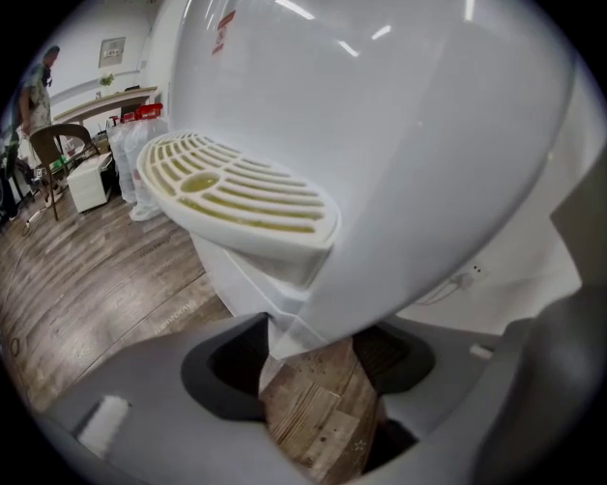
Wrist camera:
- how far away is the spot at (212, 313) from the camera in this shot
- The spot at (212, 313) sits about 37.2 cm away.
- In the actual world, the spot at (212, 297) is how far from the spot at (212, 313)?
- Straight line: 5.5 cm.
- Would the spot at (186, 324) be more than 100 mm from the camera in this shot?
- Yes.
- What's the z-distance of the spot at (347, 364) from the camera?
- It's about 35.7 cm away.
